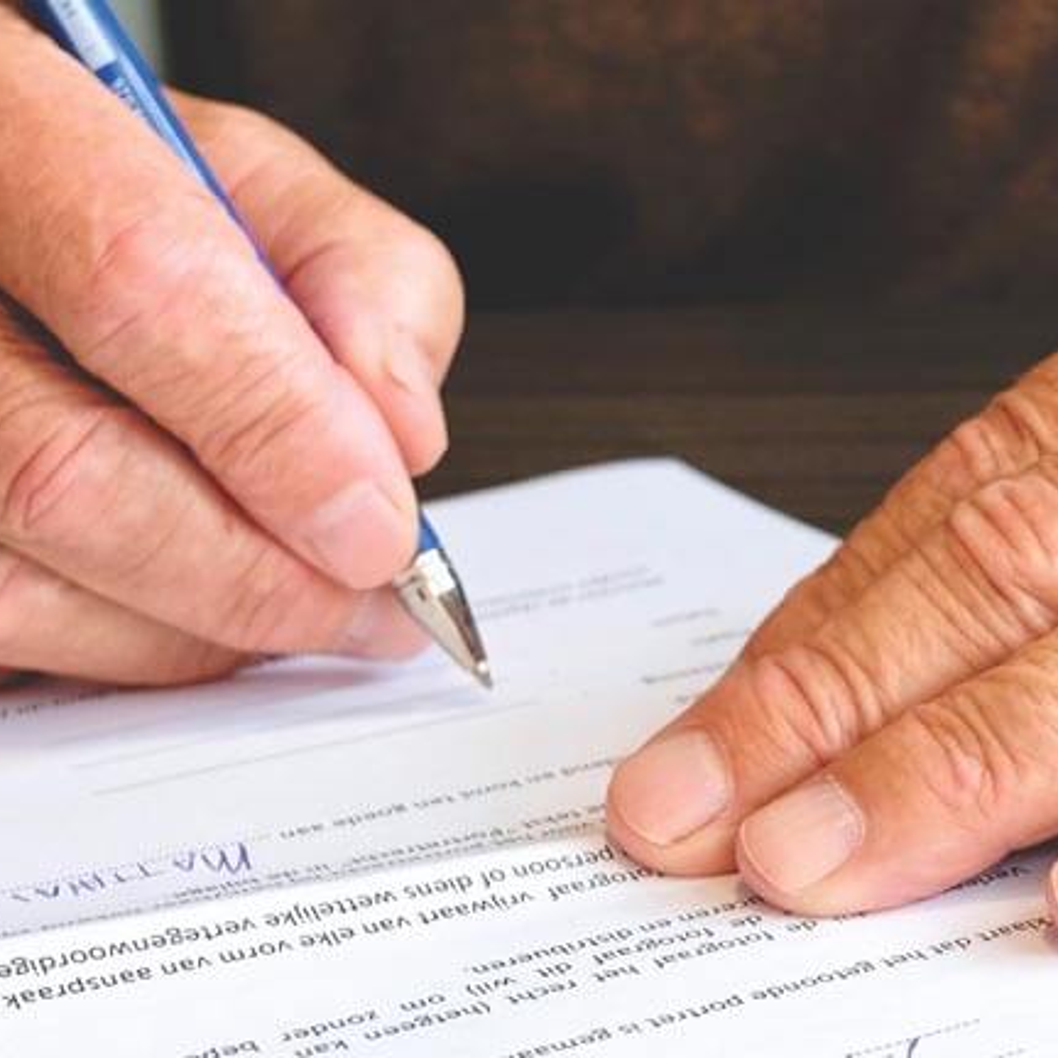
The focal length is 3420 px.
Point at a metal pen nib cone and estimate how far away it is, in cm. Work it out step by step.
Position in the image: (444, 611)
Edge pixels: (415, 562), (491, 689)
Apparent size = √((491 − 415)² + (689 − 562)²) = 148 px
Real size ≈ 1.6 cm
Distance = focal length × real size ÷ apparent size = 3420 × 1.6 ÷ 148 = 37.0 cm
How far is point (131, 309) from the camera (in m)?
0.347
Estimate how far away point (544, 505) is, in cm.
43.4
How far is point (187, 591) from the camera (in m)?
0.363
